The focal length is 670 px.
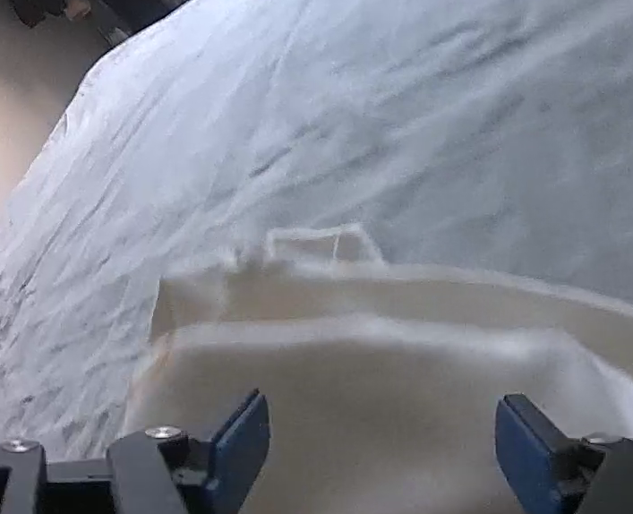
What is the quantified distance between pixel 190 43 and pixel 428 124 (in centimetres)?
86.4

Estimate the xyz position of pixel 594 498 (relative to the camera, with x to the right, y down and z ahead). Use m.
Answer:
(0.033, 0.030, 0.073)

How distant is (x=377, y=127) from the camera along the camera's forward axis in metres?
0.47

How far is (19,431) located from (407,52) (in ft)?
1.60

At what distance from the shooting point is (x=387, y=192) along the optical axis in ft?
1.35

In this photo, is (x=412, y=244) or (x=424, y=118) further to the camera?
(x=424, y=118)

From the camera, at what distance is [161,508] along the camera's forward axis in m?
0.08

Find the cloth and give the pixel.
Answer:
(429,367)

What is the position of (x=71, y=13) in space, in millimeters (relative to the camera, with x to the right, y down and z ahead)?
(-960, -922, 2334)

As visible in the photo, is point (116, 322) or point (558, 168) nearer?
point (558, 168)

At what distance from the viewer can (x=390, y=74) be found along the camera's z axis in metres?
0.52

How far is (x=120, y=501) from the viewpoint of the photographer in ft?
0.26

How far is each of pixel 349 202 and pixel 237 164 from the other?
0.21 m

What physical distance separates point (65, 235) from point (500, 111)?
2.226 feet

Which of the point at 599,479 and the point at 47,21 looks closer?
the point at 599,479

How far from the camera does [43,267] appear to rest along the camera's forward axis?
85.9cm

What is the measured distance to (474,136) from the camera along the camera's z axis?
386 mm

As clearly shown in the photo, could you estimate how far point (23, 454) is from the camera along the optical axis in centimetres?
8.6
